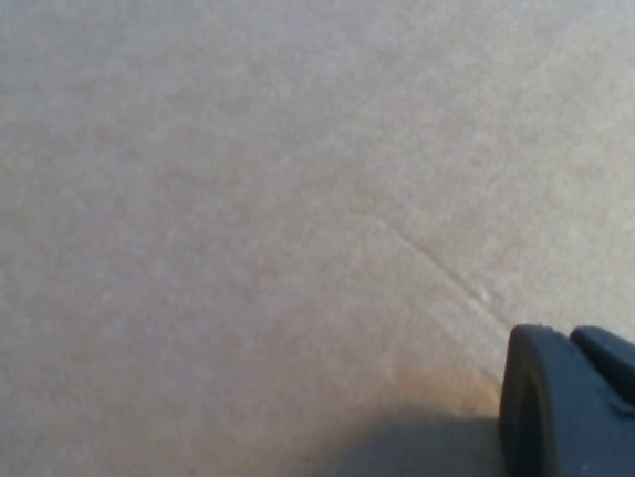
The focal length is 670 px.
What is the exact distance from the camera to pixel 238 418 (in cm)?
11.6

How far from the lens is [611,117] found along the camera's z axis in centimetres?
16.8

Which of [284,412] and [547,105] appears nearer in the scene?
[284,412]

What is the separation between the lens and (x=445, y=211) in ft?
0.477

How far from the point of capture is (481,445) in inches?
4.72

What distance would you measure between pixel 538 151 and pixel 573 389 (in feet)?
0.255

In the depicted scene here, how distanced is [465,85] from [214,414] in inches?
3.99

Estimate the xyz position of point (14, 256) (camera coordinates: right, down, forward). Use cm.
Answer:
(-5.7, 0.3, 12.7)

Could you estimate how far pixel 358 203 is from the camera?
0.144 meters

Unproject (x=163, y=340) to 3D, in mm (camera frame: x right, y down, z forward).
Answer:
(-28, 19, 121)

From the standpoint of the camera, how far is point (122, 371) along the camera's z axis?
0.386 ft

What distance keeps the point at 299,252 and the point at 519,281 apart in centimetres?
4.5

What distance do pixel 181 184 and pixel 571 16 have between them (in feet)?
0.396

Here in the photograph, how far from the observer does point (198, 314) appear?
125mm

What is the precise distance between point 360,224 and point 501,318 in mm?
34

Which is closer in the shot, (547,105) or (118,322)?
(118,322)

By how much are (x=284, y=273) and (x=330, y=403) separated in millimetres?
27

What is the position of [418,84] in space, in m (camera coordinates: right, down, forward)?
(0.025, -0.038, 0.166)

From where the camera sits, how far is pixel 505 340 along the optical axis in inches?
5.16

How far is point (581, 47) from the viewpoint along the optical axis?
0.596 ft

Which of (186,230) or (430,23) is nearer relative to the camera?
(186,230)
